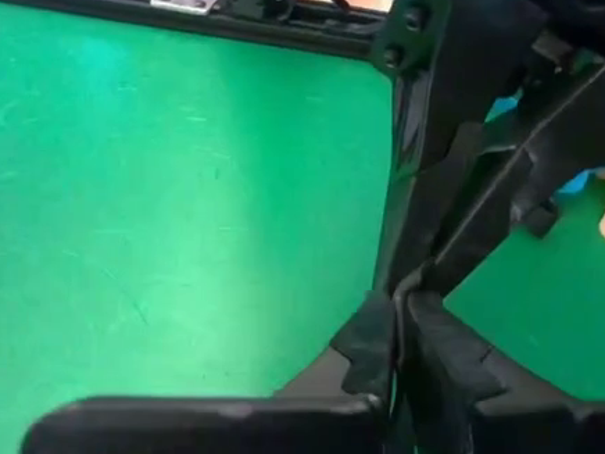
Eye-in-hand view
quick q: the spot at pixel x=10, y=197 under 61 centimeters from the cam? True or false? true
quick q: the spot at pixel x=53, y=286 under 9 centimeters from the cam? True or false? false
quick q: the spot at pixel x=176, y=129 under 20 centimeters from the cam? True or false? false
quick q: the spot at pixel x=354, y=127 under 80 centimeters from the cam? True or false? true
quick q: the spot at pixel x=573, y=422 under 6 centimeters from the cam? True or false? true
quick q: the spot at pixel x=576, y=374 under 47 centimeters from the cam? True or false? true
